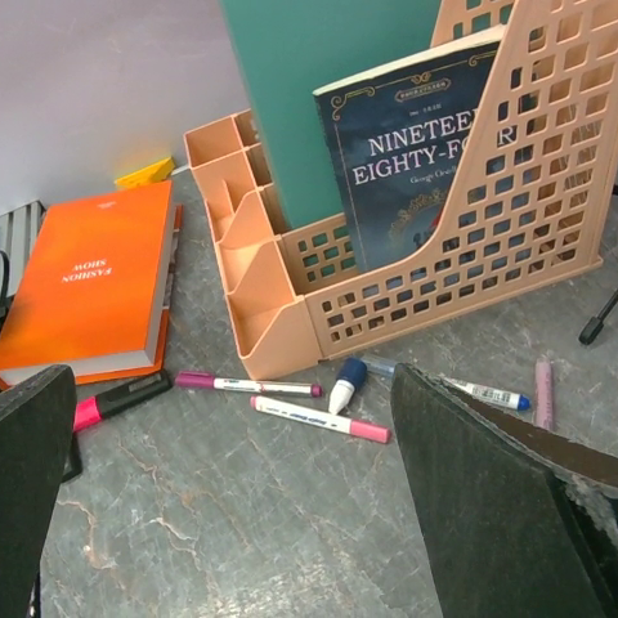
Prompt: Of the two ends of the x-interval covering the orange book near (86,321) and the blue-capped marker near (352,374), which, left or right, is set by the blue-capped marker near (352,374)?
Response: right

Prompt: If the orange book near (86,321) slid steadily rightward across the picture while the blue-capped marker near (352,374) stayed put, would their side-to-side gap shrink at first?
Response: yes

